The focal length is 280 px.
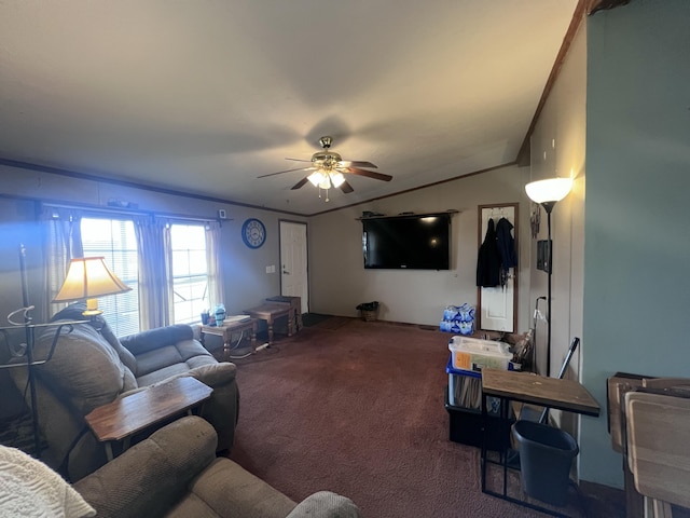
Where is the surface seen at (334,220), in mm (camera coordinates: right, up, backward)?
(-210, 784, -5758)

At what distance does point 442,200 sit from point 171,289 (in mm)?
4264

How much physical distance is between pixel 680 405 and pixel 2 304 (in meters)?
4.10

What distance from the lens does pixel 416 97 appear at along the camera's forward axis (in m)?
2.09

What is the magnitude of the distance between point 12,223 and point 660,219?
4275 millimetres

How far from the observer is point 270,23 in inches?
51.5

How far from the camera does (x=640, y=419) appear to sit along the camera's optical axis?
1.07 m

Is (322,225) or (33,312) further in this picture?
(322,225)

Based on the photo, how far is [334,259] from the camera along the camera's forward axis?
5.80 m

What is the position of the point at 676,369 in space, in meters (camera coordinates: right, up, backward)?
(1.61, -0.54, -1.36)

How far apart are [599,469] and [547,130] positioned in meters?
2.47

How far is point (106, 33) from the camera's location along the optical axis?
125 cm

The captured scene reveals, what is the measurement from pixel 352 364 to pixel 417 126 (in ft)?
8.83

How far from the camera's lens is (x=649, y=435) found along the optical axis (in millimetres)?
1056

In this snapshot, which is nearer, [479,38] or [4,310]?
[479,38]

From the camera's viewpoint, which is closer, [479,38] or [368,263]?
[479,38]

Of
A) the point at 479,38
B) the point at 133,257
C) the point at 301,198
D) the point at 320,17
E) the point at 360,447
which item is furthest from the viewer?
the point at 301,198

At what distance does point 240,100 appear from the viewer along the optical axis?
1.86 m

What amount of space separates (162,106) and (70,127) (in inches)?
28.2

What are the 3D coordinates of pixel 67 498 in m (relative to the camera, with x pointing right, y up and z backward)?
(-0.75, -0.64, -0.76)

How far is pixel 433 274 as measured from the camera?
16.2ft

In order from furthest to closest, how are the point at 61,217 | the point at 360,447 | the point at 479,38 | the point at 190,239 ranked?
1. the point at 190,239
2. the point at 61,217
3. the point at 360,447
4. the point at 479,38

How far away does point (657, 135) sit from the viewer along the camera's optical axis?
1351 millimetres
